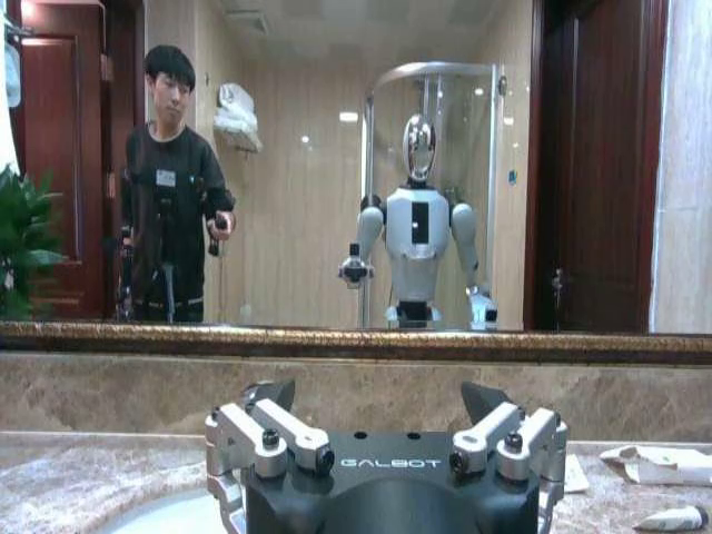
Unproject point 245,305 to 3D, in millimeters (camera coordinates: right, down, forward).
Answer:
(-469, 103, 1456)

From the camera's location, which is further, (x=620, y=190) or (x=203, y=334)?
(x=620, y=190)

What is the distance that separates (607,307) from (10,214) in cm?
96.1

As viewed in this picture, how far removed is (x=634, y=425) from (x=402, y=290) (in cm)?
43.7

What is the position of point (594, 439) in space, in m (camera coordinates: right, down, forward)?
(0.238, 0.129, 0.364)

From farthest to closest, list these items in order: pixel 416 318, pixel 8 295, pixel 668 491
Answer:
pixel 416 318
pixel 8 295
pixel 668 491

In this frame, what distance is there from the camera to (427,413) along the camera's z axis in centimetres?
37.0

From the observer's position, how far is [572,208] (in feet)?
2.578

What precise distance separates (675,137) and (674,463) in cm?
43.1

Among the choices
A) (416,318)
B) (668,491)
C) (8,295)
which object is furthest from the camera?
(416,318)

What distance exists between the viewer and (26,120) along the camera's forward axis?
6.005ft

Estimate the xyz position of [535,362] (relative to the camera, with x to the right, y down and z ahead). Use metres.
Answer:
(0.179, 0.070, 0.367)

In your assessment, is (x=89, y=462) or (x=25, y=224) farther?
(x=25, y=224)

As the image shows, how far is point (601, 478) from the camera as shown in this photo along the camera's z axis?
0.311m

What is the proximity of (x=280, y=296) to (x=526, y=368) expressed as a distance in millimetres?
1205

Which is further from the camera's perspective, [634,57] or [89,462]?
[634,57]

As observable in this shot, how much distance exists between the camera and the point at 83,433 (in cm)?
38.4

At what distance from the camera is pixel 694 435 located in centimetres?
36.2

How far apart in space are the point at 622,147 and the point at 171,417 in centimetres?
79.1

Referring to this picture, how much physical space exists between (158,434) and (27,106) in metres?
2.190

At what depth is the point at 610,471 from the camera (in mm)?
319

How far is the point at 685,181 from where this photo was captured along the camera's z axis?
524 mm

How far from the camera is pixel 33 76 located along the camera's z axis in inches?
72.18
